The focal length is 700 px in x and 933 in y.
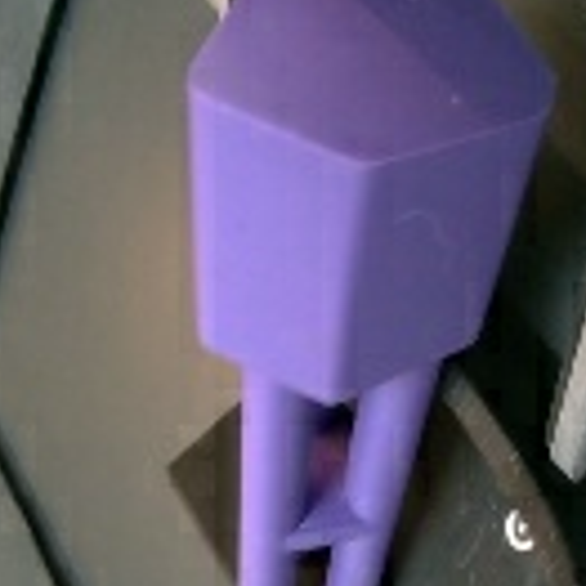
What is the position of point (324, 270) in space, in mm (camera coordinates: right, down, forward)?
(5, -2, 110)

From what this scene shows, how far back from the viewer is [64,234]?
0.344 meters

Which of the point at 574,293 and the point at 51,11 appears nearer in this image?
the point at 574,293

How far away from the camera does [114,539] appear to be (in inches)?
12.89

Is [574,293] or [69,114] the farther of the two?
[69,114]

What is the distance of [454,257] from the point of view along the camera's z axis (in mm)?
114

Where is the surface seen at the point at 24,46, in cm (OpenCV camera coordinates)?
(-11.9, -8.2, 34.1)

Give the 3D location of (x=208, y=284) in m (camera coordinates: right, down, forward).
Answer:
(-0.015, -0.001, 0.129)

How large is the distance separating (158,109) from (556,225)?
0.172 m

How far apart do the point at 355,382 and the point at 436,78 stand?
0.044 metres

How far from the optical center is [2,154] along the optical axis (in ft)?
1.180

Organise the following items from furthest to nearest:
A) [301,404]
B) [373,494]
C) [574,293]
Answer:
[574,293] → [373,494] → [301,404]

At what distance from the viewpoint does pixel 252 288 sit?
0.123 m

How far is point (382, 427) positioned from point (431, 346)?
0.033 meters

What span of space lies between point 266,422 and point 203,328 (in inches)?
0.79

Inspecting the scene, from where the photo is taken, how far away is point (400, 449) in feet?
0.513

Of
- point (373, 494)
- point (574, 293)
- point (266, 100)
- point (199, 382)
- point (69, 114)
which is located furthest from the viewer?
point (69, 114)

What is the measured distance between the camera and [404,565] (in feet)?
0.713

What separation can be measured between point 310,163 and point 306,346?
1.17 inches

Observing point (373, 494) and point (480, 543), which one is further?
point (480, 543)

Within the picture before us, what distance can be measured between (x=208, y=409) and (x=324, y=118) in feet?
0.636

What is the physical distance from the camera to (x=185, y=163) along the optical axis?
0.951ft

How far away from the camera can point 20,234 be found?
370 millimetres
